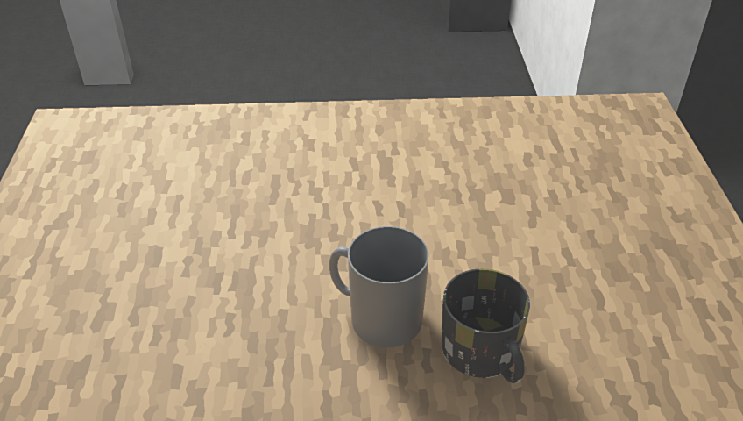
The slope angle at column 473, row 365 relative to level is 87°.
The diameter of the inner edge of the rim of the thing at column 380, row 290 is 0.082 m.
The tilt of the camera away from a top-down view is 48°.
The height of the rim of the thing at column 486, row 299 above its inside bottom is 0.075 m.
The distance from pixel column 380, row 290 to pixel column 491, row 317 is 0.160 m.
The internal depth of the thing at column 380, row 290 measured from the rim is 0.102 m.
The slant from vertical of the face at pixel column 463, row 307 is 3°.
